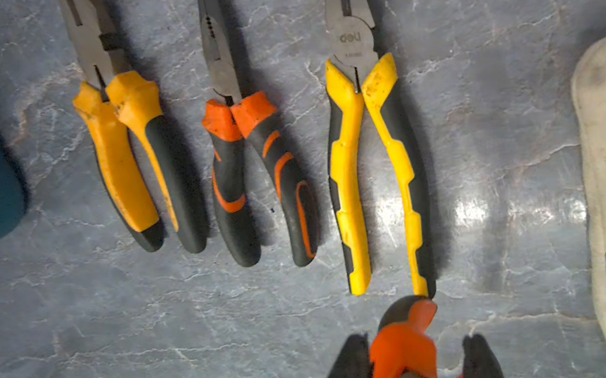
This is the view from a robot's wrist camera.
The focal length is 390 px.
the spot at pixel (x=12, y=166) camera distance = 352 millimetres
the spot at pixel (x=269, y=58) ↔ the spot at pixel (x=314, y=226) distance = 90 millimetres
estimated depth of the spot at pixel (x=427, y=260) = 205 millimetres
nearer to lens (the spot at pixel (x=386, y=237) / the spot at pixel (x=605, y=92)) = the spot at pixel (x=605, y=92)
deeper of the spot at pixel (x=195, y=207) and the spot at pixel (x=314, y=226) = the spot at pixel (x=195, y=207)
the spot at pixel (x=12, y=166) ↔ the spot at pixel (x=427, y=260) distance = 310 millimetres
